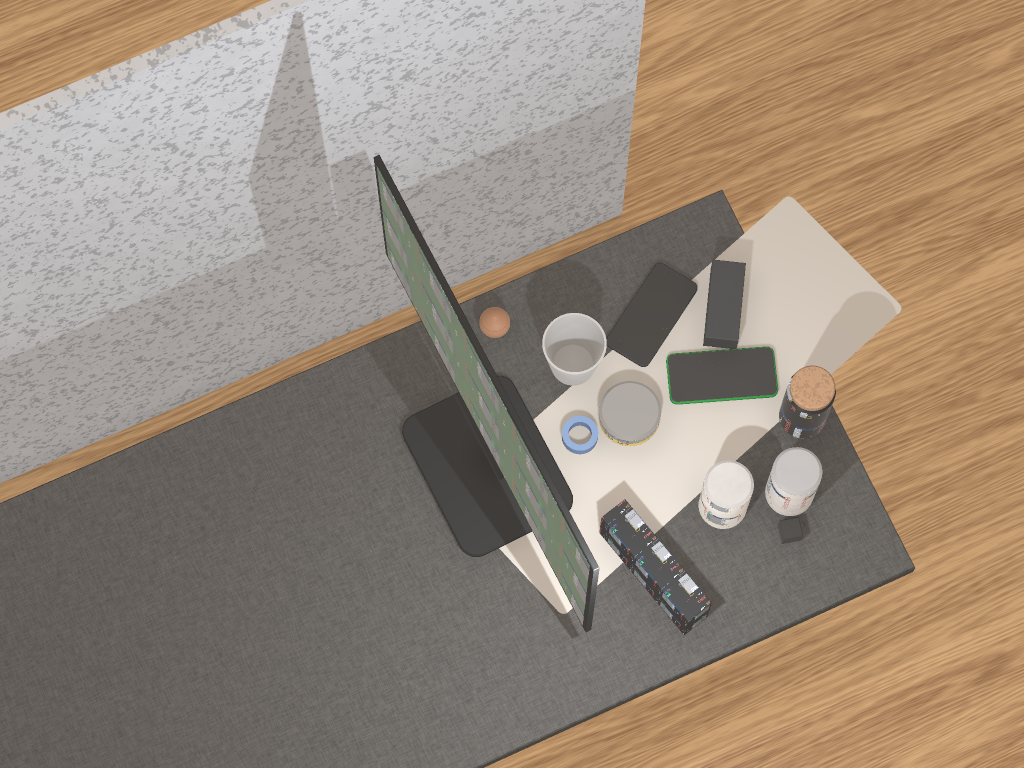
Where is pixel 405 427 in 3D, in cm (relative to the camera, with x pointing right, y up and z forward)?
(-14.6, -6.0, 387.4)

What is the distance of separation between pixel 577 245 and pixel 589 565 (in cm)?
156.6

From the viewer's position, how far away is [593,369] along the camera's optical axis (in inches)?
150.39

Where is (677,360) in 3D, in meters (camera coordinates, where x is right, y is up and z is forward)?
(0.228, 0.032, 3.903)

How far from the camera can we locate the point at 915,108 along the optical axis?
4895 millimetres

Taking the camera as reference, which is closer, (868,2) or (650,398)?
(650,398)

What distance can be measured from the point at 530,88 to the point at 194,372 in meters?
0.85

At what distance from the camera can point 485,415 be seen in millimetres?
3592

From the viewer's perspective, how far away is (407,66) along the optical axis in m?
3.84

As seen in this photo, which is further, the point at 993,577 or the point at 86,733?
the point at 993,577

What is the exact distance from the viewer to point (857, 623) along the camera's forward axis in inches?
182.51

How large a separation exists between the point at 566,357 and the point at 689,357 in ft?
0.56

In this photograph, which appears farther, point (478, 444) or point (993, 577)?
point (993, 577)

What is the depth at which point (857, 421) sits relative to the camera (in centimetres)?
473.4

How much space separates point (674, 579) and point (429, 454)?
0.39m

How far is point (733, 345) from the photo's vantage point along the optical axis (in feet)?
12.79

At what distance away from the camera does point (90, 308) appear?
4.15 meters
